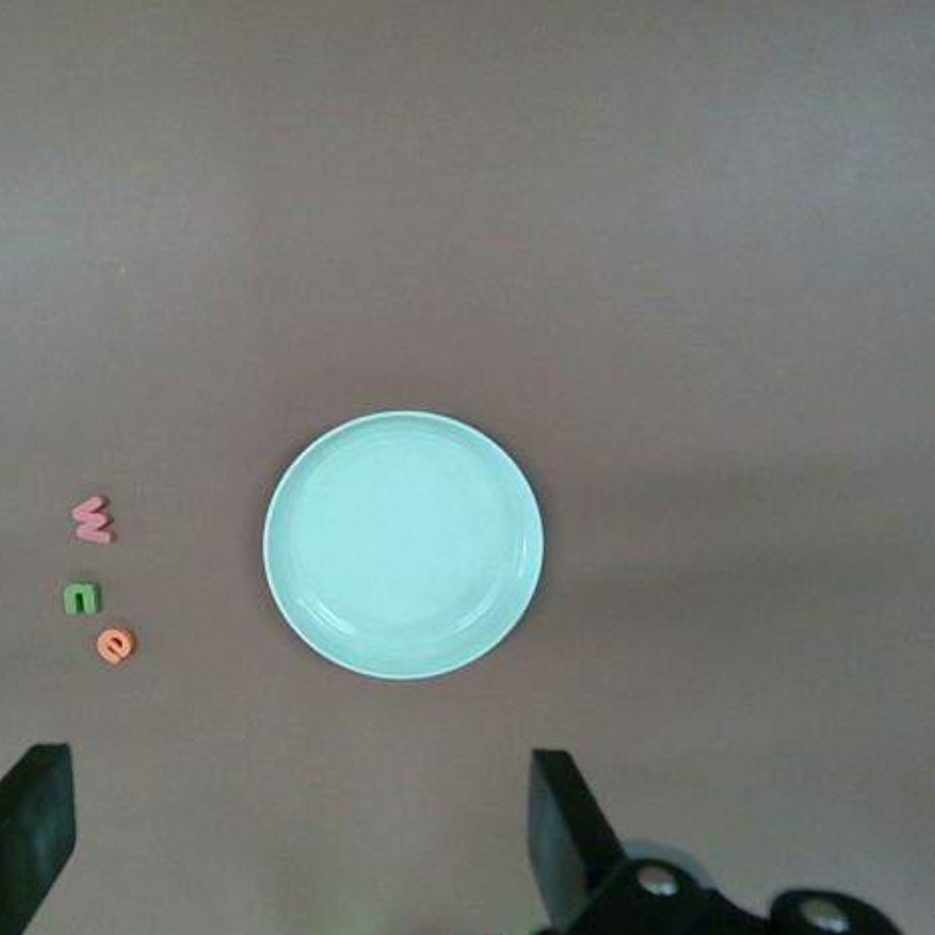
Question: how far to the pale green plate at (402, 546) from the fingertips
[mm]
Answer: 410 mm.

